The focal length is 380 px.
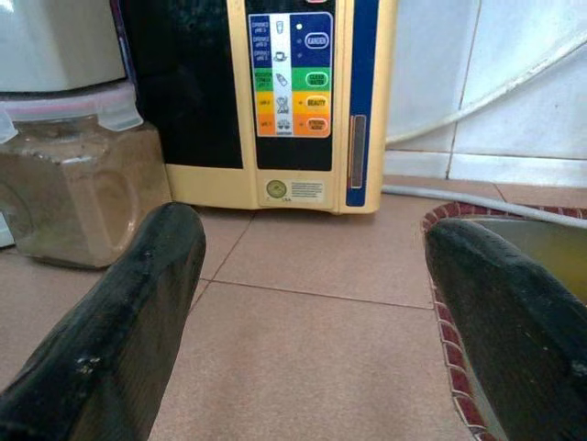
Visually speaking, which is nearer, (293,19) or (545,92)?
(293,19)

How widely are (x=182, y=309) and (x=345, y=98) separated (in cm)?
26.8

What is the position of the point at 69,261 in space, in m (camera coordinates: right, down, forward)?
(-0.195, 0.035, 0.312)

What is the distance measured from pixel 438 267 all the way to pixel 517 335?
3.2 centimetres

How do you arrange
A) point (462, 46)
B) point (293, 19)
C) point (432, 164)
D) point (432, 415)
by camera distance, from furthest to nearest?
point (432, 164) → point (462, 46) → point (293, 19) → point (432, 415)

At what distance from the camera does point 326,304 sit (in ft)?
0.911

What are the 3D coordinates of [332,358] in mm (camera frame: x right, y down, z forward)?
(23, 89, 235)

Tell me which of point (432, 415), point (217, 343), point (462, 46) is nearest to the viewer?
point (432, 415)

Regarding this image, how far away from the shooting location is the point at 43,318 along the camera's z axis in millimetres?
271

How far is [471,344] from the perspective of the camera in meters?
0.083

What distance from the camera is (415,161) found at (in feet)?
1.611

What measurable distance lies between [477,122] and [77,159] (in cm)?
43.9

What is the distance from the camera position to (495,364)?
0.241 ft

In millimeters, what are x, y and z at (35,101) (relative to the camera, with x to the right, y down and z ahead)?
(-186, -85, 259)

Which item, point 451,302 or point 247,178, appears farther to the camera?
point 247,178

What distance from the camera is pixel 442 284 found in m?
0.095

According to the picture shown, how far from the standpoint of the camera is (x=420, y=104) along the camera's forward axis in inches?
18.06

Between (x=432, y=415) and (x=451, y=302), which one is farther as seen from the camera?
(x=432, y=415)

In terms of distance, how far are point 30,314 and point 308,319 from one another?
0.210 m

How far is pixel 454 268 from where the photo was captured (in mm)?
88

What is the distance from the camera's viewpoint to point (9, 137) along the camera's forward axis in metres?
0.266

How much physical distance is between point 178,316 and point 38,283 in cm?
29.6
